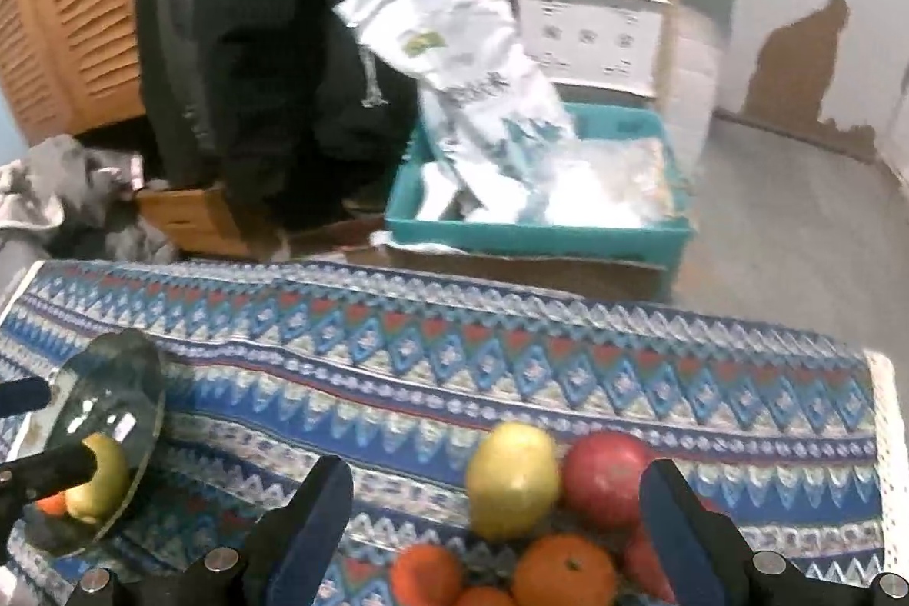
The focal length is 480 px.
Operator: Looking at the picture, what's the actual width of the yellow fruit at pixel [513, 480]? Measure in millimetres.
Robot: 60
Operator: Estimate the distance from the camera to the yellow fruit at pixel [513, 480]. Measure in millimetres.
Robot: 281
